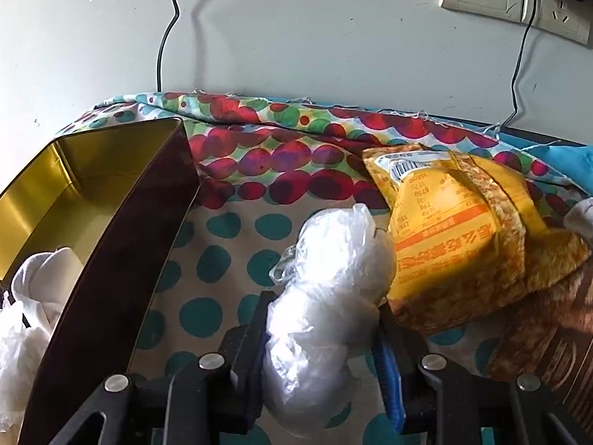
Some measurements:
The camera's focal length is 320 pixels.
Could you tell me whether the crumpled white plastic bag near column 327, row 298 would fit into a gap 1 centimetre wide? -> No
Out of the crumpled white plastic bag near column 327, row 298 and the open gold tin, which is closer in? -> The crumpled white plastic bag
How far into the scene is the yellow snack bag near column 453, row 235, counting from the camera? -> 13.5 centimetres
